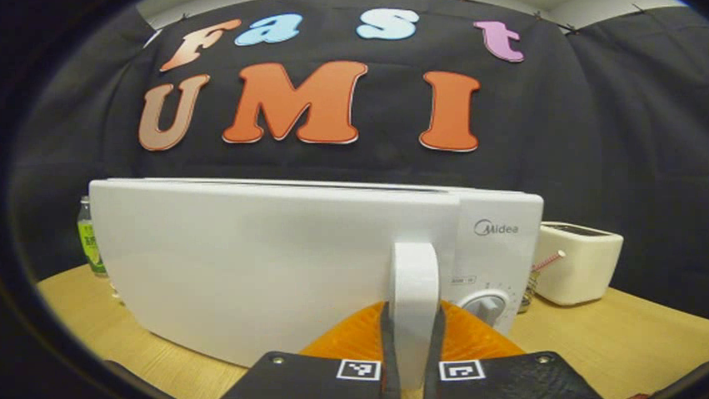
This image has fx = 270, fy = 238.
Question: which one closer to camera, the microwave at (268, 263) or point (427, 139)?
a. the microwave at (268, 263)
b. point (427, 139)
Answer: a

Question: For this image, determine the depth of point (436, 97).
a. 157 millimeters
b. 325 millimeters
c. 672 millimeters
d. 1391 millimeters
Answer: c

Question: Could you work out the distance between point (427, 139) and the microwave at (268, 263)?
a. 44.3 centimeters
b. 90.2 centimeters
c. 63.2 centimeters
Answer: c

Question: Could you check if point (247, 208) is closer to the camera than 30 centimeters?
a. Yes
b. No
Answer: a

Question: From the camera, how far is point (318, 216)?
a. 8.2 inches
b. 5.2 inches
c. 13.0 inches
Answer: b

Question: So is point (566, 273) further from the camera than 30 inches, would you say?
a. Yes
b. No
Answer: b

